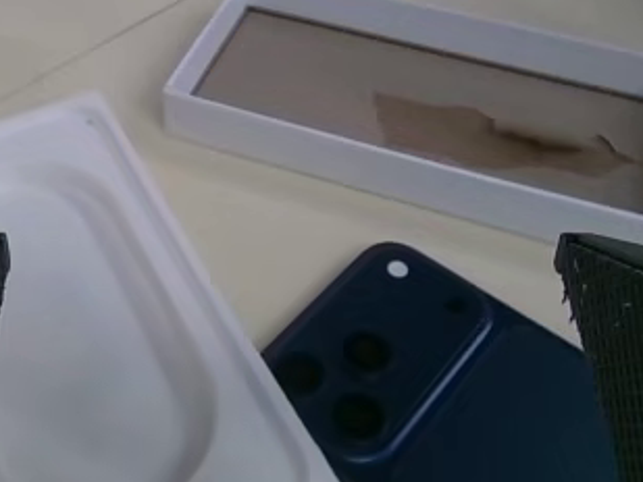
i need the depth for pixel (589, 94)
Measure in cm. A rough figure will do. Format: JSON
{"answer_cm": 31}
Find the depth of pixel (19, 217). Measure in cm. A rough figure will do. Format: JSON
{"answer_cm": 24}
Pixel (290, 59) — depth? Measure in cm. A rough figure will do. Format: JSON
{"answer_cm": 31}
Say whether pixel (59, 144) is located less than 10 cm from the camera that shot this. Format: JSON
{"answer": false}
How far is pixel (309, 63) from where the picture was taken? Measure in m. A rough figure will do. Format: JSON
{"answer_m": 0.30}
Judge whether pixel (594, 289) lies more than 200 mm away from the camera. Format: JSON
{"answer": false}
